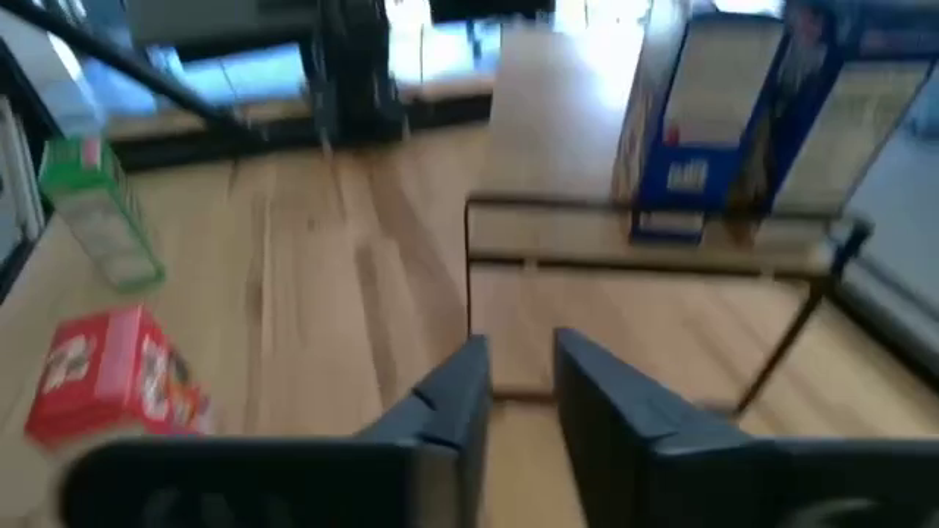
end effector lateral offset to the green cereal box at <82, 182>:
Left: 0.32 metres
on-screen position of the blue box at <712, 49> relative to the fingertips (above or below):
Above
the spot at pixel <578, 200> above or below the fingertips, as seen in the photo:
Above
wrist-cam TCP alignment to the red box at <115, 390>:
Left: 0.19 metres, down: 0.08 metres
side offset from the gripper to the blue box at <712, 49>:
Right: 0.09 metres
